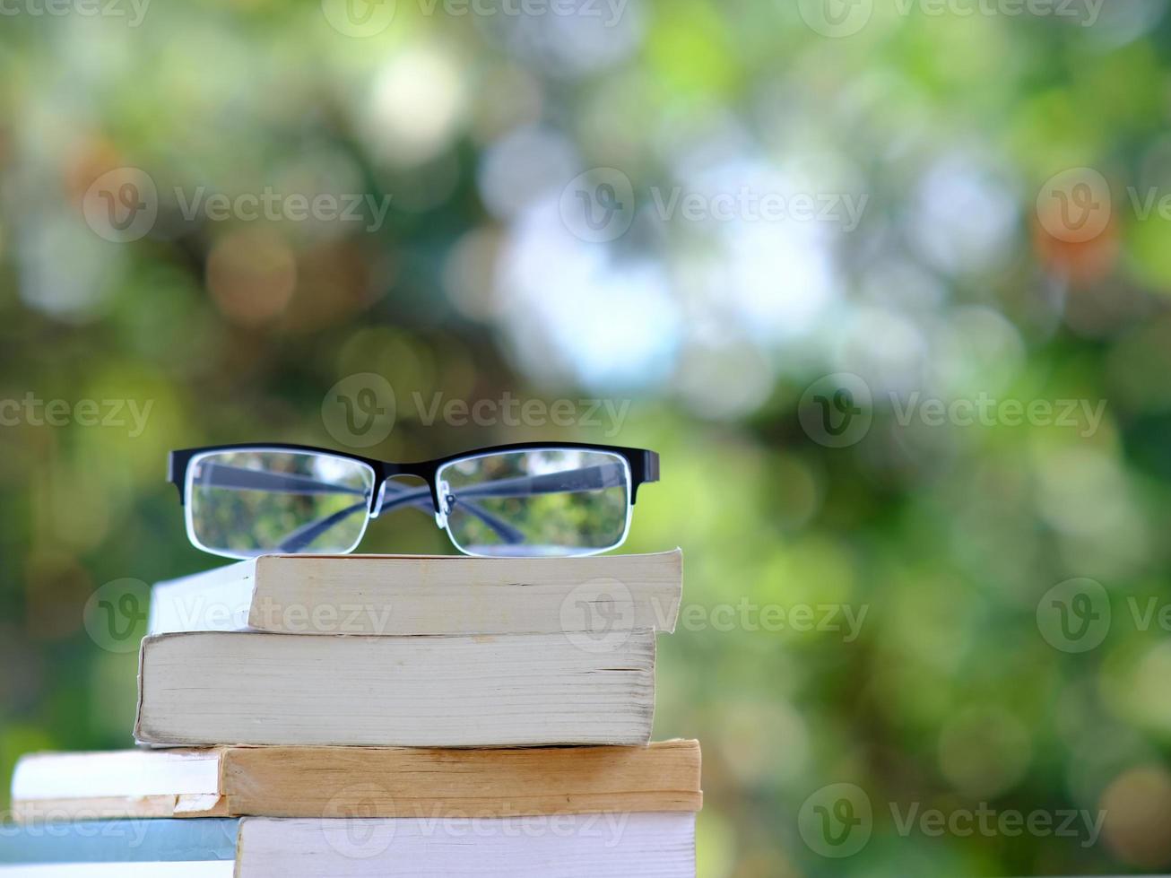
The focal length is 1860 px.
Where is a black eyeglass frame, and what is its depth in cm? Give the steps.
Location: (420, 470)
Edges: (171, 462), (658, 462)
Size in pixels = 658 - 171 = 487 px
Actual size ≈ 15.1 cm
Distance = focal length × actual size / size in pixels = 1860 × 15.1 / 487 = 57.7 cm
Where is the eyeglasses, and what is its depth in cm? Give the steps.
Location: (454, 493)
Edges: (181, 498), (655, 478)
Size in pixels = √((655 - 181)² + (498 - 478)²) = 474 px
Actual size ≈ 15.1 cm
Distance = focal length × actual size / size in pixels = 1860 × 15.1 / 474 = 59.3 cm
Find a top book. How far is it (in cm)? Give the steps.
Location: (423, 596)
Edges: (154, 600), (680, 592)
Size in pixels = √((680 - 154)² + (600 - 592)²) = 526 px
Actual size ≈ 13.8 cm
Distance = focal length × actual size / size in pixels = 1860 × 13.8 / 526 = 48.8 cm
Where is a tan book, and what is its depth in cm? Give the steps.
Location: (360, 783)
Edges: (12, 788), (698, 778)
Size in pixels = √((698 - 12)² + (788 - 778)²) = 686 px
Actual size ≈ 18.1 cm
Distance = focal length × actual size / size in pixels = 1860 × 18.1 / 686 = 49.1 cm
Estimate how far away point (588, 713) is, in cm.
48.9
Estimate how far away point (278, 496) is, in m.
0.60
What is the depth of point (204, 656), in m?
0.48
